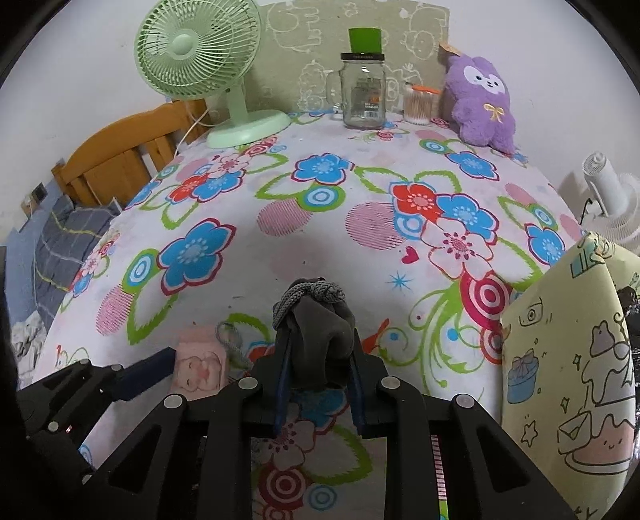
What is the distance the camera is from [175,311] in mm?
173

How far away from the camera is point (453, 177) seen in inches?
10.00

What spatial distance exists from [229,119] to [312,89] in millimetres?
189

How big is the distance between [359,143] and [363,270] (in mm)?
240

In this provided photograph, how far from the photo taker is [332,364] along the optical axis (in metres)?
0.101

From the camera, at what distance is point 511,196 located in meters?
0.229

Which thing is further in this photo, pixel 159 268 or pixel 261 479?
pixel 159 268

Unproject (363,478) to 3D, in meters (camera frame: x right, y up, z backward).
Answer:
(0.024, -0.108, -0.096)

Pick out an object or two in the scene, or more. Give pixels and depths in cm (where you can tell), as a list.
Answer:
- glass jar (364,92)
- cotton swab tub (418,106): 35.2 cm
- pink pack (200,366): 12.4 cm
- dark grey drawstring pouch (316,324): 10.4 cm
- white fan (612,188)
- green desk fan (200,52)

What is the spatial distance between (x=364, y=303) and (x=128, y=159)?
839 millimetres

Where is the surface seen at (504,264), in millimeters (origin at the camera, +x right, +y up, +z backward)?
(162, 9, -169)

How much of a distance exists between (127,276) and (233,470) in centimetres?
24.7

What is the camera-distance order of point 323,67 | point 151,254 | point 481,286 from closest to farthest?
point 481,286, point 151,254, point 323,67

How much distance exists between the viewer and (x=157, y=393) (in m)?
0.131

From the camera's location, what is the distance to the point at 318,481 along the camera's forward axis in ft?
0.319

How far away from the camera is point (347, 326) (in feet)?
0.328

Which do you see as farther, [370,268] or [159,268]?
[159,268]

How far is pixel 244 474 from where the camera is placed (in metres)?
0.045
